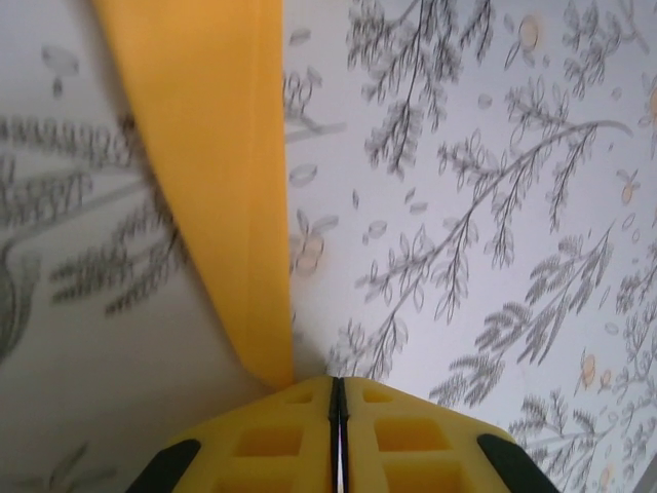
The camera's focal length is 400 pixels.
Prompt: Could you work out the distance between the surface at column 611, row 28 and the surface at column 479, row 145?
Response: ~8.1cm.

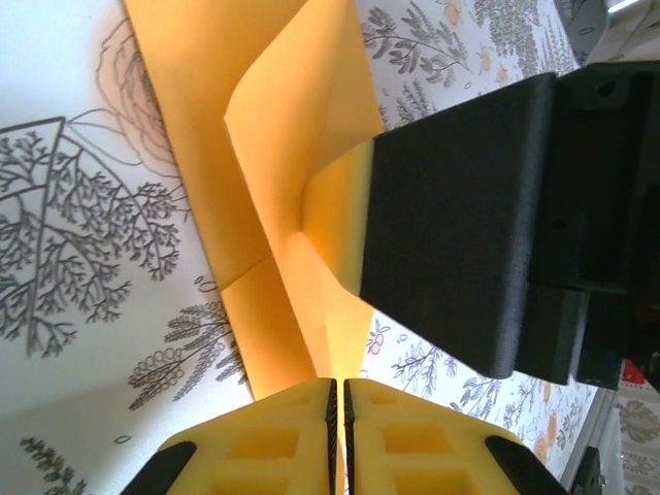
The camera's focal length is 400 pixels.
Prompt: Could you work out the distance between the surface at column 271, row 153 and the surface at column 17, row 319?
Response: ~7.2cm.

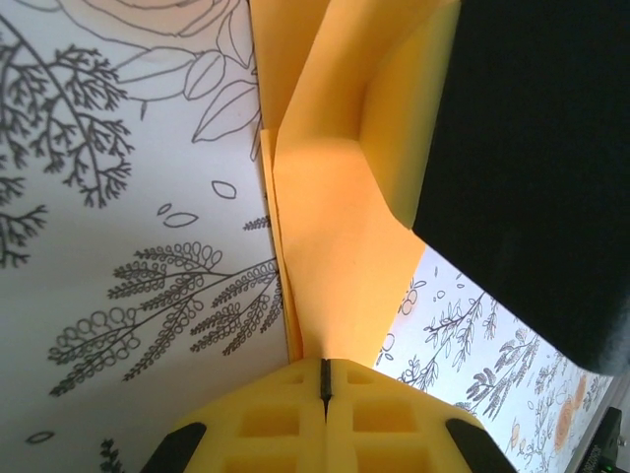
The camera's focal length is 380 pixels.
Prompt: Could you work out the distance between the surface at column 253, row 26 and the surface at column 360, row 176?
Response: ~4.1cm.

